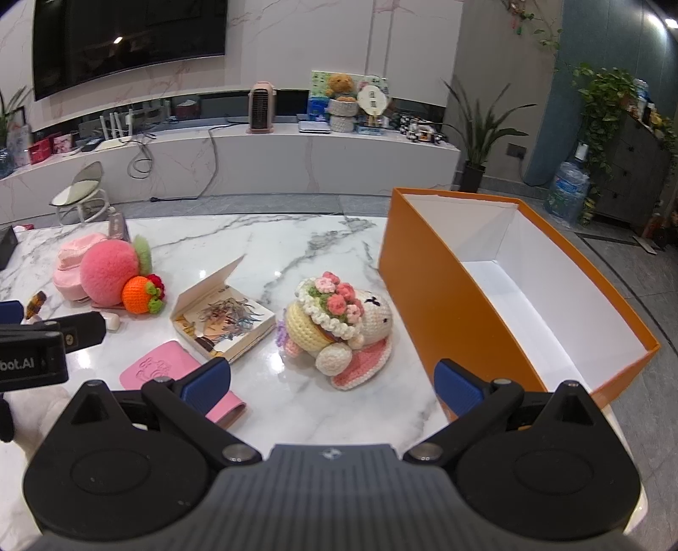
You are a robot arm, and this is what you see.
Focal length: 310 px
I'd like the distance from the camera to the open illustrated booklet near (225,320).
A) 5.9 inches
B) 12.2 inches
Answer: B) 12.2 inches
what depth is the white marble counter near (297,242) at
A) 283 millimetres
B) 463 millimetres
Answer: B) 463 millimetres
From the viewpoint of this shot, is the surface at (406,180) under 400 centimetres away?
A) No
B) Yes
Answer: B) Yes
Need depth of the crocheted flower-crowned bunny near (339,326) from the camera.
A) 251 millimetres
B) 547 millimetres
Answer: A) 251 millimetres
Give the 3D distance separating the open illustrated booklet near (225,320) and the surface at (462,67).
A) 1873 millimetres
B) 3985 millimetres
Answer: A) 1873 millimetres
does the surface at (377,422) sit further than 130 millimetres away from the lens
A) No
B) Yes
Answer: B) Yes
